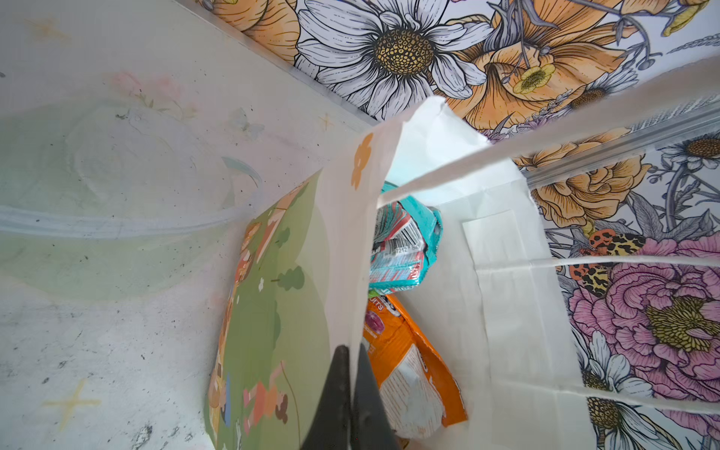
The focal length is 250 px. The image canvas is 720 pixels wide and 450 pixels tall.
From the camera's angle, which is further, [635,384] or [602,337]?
[602,337]

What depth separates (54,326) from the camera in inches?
8.04

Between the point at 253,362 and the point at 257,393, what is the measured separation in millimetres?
18

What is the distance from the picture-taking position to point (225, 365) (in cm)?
20.5

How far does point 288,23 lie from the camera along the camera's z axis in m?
0.399

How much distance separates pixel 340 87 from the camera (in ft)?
1.652

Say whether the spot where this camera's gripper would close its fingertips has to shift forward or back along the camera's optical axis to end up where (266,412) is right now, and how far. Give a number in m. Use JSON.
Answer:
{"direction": "forward", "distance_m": 0.037}

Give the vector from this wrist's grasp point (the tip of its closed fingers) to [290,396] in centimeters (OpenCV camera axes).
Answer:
(-2.7, 2.6, 2.1)

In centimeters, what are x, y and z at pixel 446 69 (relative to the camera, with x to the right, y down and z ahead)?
(17.4, -25.1, 46.1)

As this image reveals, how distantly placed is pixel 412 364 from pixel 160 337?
23.5 cm

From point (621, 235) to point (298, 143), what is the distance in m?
0.753

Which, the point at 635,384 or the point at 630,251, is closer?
the point at 635,384

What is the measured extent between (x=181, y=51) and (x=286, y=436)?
41.0 cm

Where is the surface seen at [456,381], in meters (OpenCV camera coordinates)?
(0.085, 0.124, 0.202)

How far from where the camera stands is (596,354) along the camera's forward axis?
575 millimetres

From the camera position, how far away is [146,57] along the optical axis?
0.982 ft

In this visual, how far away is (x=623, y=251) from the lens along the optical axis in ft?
1.903

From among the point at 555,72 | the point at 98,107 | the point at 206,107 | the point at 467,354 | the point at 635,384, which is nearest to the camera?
the point at 467,354

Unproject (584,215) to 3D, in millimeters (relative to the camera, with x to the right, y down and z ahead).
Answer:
(603, -3, 650)

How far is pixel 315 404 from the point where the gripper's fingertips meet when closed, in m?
0.023

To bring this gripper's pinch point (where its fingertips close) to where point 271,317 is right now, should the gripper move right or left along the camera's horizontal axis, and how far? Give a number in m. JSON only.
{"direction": "left", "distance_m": 0.047}

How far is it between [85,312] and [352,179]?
26.7cm

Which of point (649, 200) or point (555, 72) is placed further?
point (649, 200)

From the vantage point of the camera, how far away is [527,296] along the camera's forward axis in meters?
0.185

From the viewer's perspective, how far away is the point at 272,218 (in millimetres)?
211

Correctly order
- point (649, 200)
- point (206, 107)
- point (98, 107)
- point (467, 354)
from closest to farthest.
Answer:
point (467, 354) < point (98, 107) < point (206, 107) < point (649, 200)

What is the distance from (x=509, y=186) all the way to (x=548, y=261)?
0.184 feet
